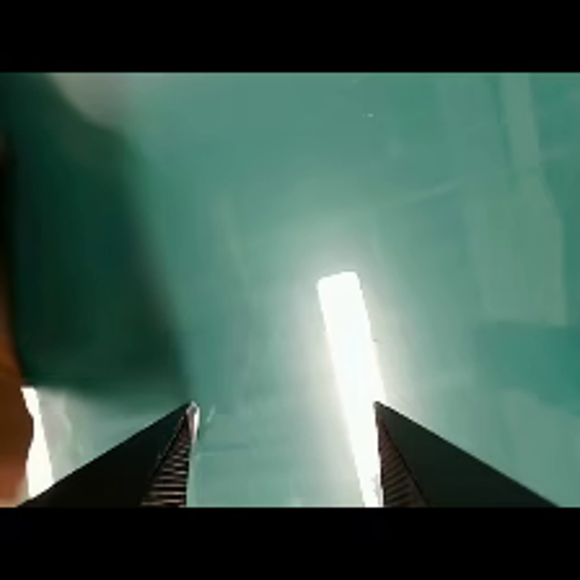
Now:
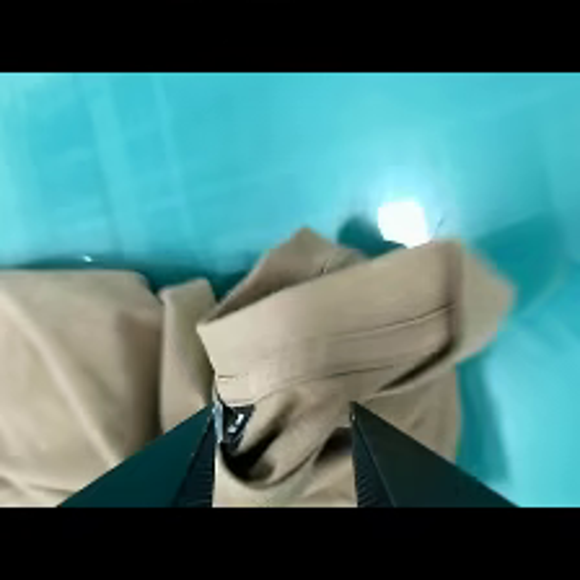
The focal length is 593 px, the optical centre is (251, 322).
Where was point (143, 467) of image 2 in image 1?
on the gripper
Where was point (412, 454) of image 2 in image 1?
on the gripper
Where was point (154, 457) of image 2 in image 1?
on the gripper
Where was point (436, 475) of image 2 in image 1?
on the gripper
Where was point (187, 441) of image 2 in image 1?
on the gripper
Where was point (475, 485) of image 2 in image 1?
on the gripper
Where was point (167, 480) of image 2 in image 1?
on the gripper
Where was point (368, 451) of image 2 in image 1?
on the gripper
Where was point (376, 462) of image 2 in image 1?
on the gripper
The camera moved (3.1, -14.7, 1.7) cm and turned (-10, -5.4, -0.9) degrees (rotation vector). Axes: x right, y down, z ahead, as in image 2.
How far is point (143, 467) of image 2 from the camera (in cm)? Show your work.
Match in image 1: it moves with the camera, so can't triangulate
Depth by eye ≈ 14.6 cm
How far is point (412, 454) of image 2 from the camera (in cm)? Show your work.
Match in image 1: it moves with the camera, so can't triangulate
Depth by eye ≈ 15.2 cm
